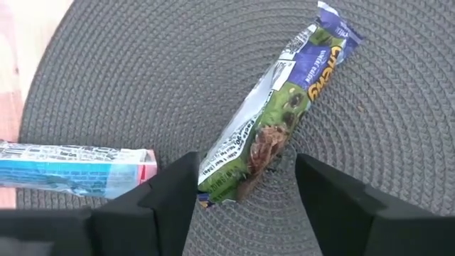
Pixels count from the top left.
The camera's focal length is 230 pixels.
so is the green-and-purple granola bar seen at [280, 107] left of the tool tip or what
no
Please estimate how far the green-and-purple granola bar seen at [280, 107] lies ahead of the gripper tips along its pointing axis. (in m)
Approximately 0.020 m.
